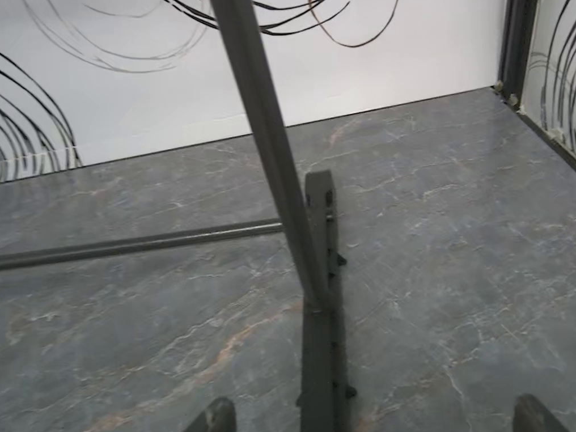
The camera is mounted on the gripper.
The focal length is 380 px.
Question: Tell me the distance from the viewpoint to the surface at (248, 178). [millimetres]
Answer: Close to 451 millimetres.

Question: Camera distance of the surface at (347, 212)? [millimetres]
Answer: Its depth is about 370 millimetres.

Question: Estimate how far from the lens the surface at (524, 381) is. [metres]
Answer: Estimated at 0.217 metres.

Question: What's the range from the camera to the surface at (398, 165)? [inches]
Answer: 15.9 inches from the camera.

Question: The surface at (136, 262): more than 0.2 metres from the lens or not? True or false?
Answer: True.

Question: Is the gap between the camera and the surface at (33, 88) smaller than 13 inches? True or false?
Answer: False.

